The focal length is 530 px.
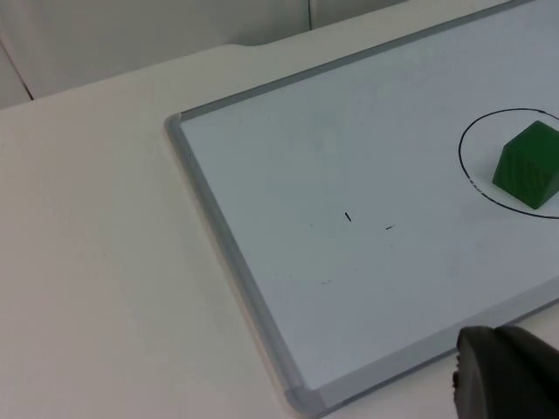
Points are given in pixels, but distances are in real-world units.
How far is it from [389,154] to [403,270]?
0.483ft

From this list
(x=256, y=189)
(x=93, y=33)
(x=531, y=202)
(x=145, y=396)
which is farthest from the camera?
(x=93, y=33)

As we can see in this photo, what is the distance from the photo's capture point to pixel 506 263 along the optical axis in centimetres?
45.9

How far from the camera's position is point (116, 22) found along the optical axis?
66.5 cm

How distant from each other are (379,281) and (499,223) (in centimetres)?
12.6

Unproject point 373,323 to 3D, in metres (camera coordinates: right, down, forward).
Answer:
(0.073, 0.084, 0.433)

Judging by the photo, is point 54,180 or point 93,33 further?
point 93,33

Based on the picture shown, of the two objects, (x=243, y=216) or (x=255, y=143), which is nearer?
(x=243, y=216)

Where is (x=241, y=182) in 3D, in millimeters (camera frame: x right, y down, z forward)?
(-43, -38, 554)

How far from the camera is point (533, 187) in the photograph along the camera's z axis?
0.480m

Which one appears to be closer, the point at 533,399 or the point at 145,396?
the point at 533,399

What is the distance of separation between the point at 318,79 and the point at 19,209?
36.7 centimetres

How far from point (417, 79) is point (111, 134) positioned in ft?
1.195

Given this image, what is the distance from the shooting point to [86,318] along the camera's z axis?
462mm

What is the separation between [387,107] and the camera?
61.0 cm

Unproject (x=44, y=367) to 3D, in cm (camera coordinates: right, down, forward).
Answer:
(-19.1, 11.9, 43.5)

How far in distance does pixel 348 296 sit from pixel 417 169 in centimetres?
16.6

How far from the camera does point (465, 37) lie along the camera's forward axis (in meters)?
0.687

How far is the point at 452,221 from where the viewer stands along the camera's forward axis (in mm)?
494

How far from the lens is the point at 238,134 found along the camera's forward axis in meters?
0.604

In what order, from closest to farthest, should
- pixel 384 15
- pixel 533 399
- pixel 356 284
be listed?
1. pixel 533 399
2. pixel 356 284
3. pixel 384 15

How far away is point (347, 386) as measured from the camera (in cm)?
40.1

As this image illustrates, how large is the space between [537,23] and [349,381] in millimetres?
550
